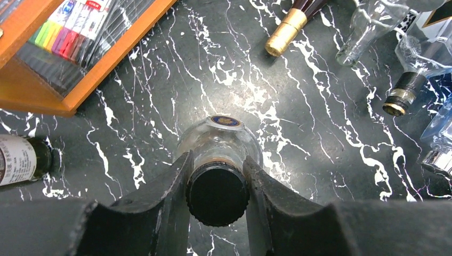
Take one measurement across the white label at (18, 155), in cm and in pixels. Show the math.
Real span: about 5.7 cm
Edges: (18, 137), (18, 181)
Span in the image = 181 - 137 = 44 px
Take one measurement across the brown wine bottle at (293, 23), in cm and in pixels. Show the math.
Real span: about 2.7 cm
Edges: (285, 16), (300, 28)
Span in the image = sqrt((300 - 285)^2 + (28 - 16)^2) = 19 px
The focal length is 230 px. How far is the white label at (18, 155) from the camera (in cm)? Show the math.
Distance from the camera = focal length * real span / span in the image = 230 * 5.7 / 44 = 29.8 cm
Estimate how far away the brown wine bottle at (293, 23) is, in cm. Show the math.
Distance from the camera = focal length * real span / span in the image = 230 * 2.7 / 19 = 32.7 cm
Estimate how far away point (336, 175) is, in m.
0.35
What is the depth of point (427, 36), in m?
0.29
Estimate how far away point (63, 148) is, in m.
0.35
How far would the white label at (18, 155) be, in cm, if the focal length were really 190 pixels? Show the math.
Distance from the camera = focal length * real span / span in the image = 190 * 5.7 / 44 = 24.6 cm
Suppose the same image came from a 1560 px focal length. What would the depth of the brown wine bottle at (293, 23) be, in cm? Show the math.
Distance from the camera = focal length * real span / span in the image = 1560 * 2.7 / 19 = 221.7 cm
